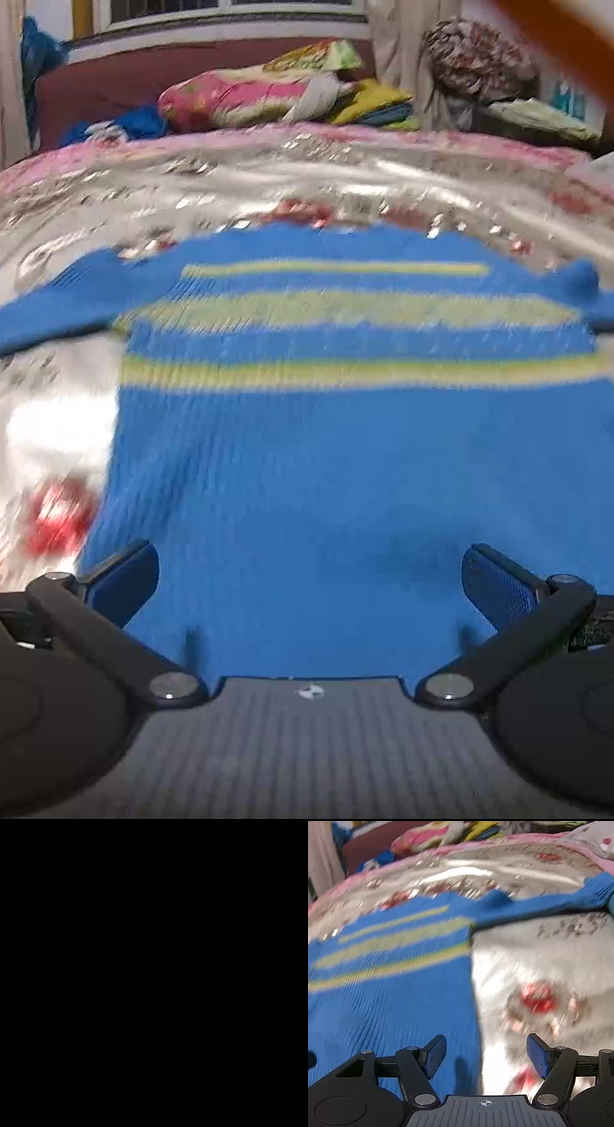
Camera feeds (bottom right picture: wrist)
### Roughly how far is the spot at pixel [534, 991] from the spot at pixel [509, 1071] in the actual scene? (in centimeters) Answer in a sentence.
As the crow flies, the spot at pixel [534, 991] to the spot at pixel [509, 1071] is 9.8 centimeters.

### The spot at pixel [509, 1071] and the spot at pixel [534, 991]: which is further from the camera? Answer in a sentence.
Of the spot at pixel [509, 1071] and the spot at pixel [534, 991], the one with the larger depth is the spot at pixel [534, 991].

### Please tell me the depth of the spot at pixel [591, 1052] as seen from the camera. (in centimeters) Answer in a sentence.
The spot at pixel [591, 1052] has a depth from the camera of 16.2 centimeters.

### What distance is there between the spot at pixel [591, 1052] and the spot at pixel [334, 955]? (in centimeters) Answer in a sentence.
The segment joining the spot at pixel [591, 1052] and the spot at pixel [334, 955] has a length of 47.0 centimeters.

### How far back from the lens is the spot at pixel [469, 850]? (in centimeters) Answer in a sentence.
The spot at pixel [469, 850] is at a depth of 85.2 centimeters.

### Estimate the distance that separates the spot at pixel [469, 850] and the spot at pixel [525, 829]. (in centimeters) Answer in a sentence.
Measured in 3D, the distance from the spot at pixel [469, 850] to the spot at pixel [525, 829] is 122.3 centimeters.

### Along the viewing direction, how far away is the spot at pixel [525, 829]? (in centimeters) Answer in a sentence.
From the viewpoint of this photo, the spot at pixel [525, 829] is 157.5 centimeters away.

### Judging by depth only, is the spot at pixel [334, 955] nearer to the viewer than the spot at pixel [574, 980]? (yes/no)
no

